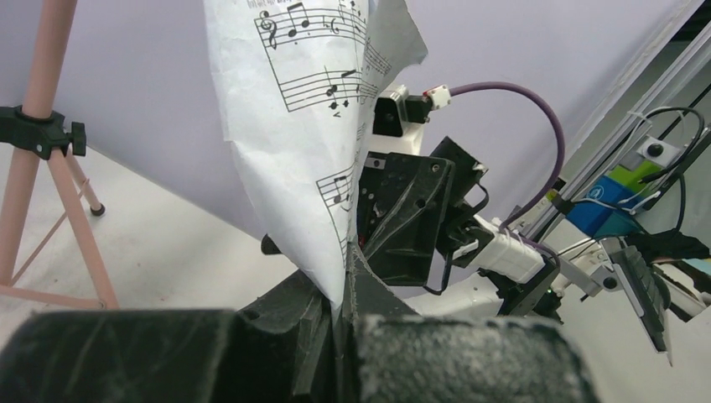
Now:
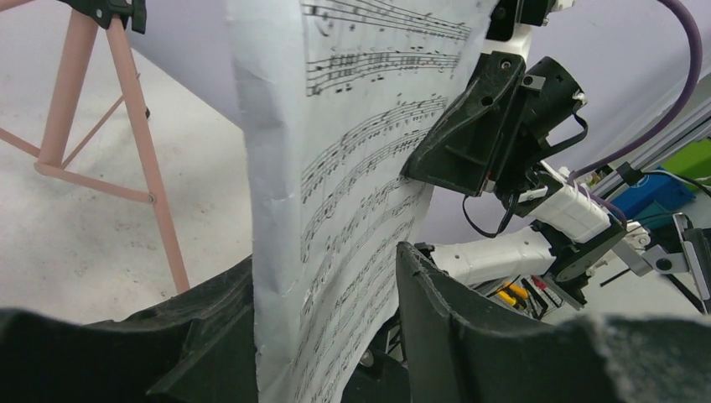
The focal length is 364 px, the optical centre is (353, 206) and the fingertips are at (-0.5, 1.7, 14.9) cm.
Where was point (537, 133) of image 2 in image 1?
[453, 201]
